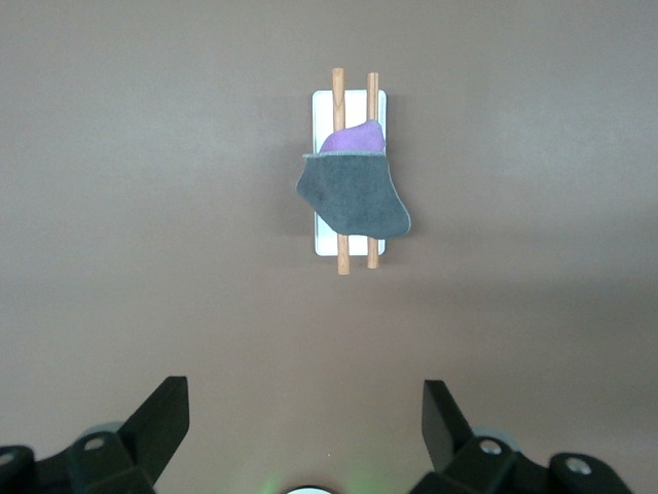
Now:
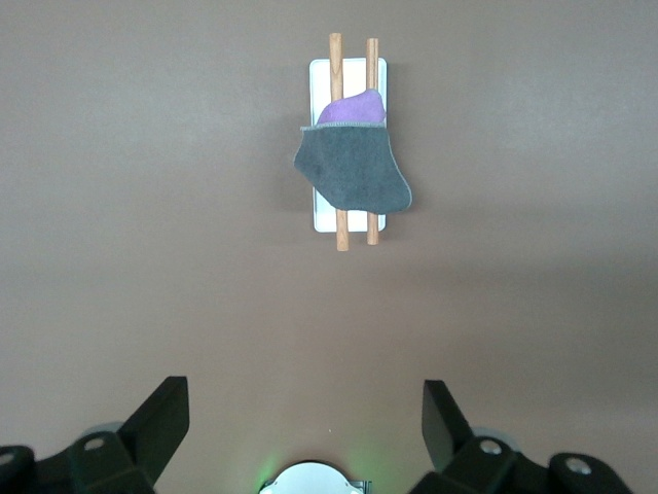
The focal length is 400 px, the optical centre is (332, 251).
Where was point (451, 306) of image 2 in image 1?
[450, 329]
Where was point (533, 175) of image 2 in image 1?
[528, 202]
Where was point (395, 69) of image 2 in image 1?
[394, 101]
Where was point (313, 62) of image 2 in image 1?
[316, 93]
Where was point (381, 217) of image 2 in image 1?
[381, 242]
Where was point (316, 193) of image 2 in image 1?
[317, 218]
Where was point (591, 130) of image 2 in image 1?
[583, 159]
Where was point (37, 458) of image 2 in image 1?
on the gripper
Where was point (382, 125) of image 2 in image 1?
[382, 153]
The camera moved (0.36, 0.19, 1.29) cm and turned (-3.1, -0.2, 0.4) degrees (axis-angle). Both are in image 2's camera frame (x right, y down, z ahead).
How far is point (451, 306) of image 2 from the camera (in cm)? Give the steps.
Same point in image 1: (450, 329)
Lens distortion: small
With the camera's turn undone = (450, 329) rotated by (3.1, 0.2, -0.4) degrees = (451, 306)
Disparity in x = 451 - 451 = 0 px, too small to triangulate
Estimated depth ≈ 63.6 cm
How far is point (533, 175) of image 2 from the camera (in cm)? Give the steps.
Same point in image 1: (528, 202)
Lens distortion: small
With the camera's turn undone = (528, 202) rotated by (3.1, 0.2, -0.4) degrees = (531, 178)
Disparity in y = 178 - 175 = 3 px, too small to triangulate
Estimated depth ≈ 58.8 cm
